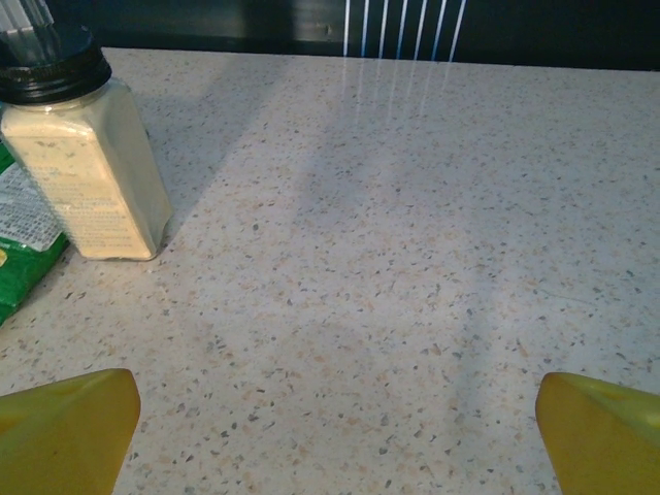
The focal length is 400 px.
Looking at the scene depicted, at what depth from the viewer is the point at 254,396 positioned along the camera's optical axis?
17.0 centimetres

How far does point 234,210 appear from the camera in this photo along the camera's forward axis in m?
0.25

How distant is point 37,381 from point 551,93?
42.8cm

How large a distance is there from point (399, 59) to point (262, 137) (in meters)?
0.21

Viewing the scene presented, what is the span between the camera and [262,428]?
16.1cm

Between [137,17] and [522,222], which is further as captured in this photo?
[137,17]

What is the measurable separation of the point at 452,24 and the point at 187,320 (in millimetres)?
378

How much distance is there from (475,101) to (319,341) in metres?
0.27

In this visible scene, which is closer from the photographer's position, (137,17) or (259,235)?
(259,235)

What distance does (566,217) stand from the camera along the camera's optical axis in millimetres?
250

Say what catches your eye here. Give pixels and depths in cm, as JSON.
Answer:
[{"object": "spice jar", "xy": [88, 175], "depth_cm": 17.2}, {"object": "green packet", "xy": [15, 258], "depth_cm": 19.6}]

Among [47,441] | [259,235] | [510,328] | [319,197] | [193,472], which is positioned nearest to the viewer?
[47,441]

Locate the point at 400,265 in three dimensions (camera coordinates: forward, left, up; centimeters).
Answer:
(22.0, -3.9, -1.0)

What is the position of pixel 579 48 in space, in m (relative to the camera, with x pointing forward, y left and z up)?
(0.405, -0.254, 0.202)

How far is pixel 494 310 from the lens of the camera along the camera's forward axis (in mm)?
202

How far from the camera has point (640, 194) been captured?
0.27m

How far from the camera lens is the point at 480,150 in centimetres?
29.7

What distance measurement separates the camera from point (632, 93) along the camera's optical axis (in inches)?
14.40
